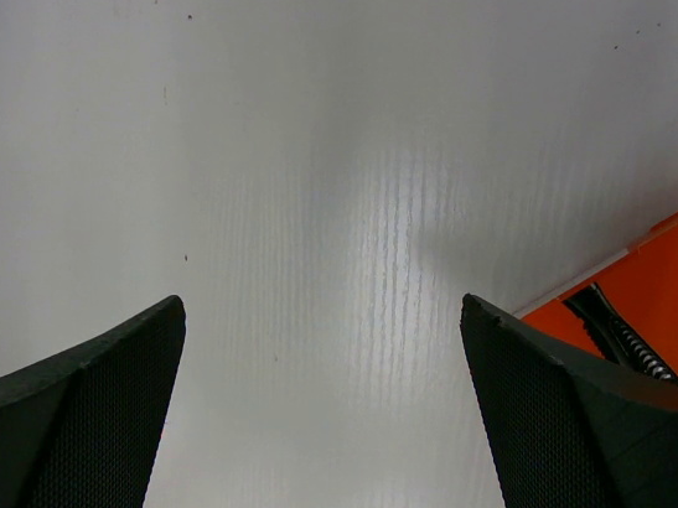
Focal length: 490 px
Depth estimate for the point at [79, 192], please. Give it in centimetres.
Roughly 32.9 centimetres.
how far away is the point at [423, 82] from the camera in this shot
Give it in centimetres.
Roughly 20.8 centimetres.
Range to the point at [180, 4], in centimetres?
Roughly 26.6 centimetres.
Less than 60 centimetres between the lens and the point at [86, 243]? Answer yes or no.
Yes.
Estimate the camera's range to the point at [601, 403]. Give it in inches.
Roughly 3.0 inches.
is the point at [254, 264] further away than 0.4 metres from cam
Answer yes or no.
No.
